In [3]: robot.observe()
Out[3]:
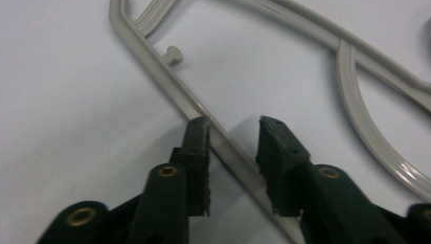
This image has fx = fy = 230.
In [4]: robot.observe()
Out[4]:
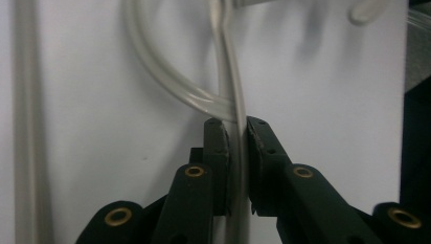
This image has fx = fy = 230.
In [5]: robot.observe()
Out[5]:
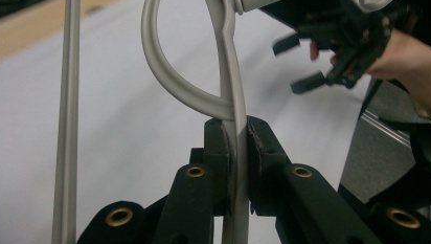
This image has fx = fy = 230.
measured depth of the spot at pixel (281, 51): 338 millimetres
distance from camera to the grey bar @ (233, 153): 94 millimetres
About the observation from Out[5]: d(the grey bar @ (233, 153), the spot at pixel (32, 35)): 428 millimetres
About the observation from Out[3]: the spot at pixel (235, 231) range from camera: 91 millimetres
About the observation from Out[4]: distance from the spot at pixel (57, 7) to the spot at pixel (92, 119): 69 millimetres
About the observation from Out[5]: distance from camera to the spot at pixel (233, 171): 92 millimetres
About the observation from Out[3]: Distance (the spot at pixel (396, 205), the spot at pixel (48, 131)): 175 millimetres
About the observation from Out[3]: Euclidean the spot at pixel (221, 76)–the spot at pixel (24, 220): 125 millimetres
